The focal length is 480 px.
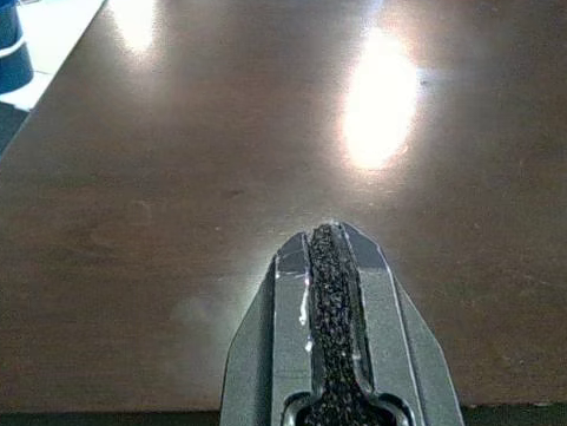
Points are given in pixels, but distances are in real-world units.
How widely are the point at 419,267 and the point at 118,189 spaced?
0.123 m

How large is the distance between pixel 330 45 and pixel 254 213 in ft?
0.571

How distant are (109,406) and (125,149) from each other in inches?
4.80

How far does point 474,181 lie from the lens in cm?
21.1

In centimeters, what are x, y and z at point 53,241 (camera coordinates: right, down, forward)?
(-8.6, 1.1, 17.6)

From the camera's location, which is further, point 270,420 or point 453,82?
point 453,82

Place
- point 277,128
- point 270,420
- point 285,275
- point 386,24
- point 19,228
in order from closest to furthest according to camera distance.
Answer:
point 270,420 → point 285,275 → point 19,228 → point 277,128 → point 386,24

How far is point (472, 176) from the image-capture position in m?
0.214

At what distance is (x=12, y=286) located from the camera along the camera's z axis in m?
0.162

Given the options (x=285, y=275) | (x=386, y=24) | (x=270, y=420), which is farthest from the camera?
(x=386, y=24)

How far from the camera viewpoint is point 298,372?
0.219 feet

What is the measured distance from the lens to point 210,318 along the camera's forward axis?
0.153 metres

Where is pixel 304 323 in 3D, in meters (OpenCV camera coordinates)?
(0.003, 0.017, 0.074)

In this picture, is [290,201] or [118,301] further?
[290,201]

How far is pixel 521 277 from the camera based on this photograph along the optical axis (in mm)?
172

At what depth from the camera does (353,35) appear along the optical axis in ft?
1.087

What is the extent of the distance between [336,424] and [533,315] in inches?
4.89

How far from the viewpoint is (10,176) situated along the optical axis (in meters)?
0.204

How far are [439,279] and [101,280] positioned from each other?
11.7 centimetres

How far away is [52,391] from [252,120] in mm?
150

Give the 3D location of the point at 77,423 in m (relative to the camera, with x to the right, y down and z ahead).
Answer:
(-0.058, 0.059, 0.135)

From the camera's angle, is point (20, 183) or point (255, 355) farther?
point (20, 183)

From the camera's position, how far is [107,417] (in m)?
0.134
